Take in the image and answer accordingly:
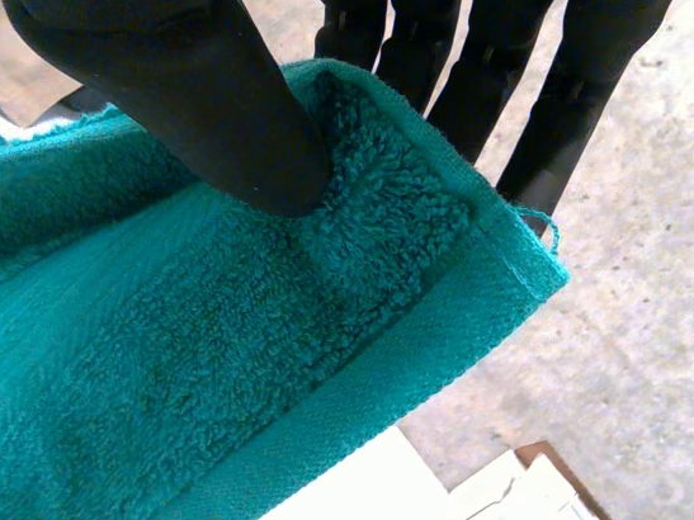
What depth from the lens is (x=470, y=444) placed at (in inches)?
27.13

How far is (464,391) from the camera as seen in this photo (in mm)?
691

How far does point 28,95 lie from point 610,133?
27.83 inches

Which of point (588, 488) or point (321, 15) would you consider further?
point (321, 15)

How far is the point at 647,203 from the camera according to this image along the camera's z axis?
1.956 ft

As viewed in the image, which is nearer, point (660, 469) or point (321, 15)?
point (660, 469)

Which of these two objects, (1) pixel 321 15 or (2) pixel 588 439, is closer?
(2) pixel 588 439

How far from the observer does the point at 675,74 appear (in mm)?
581

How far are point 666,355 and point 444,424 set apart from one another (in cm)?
29.5

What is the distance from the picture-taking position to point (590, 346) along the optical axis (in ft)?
2.054

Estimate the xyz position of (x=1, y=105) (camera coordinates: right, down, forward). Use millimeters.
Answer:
(-390, -174, 562)

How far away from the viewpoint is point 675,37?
0.580 meters

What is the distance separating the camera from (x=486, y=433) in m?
0.679

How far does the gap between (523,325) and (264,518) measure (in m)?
0.400

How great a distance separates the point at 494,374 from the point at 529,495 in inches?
6.89

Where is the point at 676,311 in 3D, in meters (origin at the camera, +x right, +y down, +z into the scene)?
(0.396, 0.062, 0.587)

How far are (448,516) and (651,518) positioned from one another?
250 millimetres

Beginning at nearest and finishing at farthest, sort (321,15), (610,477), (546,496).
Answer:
(546,496) → (610,477) → (321,15)

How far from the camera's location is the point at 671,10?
0.580 metres

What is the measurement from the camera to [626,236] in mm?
607

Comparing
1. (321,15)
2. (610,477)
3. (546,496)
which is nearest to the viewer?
(546,496)

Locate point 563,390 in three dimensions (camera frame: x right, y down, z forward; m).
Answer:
(0.279, 0.167, 0.640)

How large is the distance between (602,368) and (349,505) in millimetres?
352
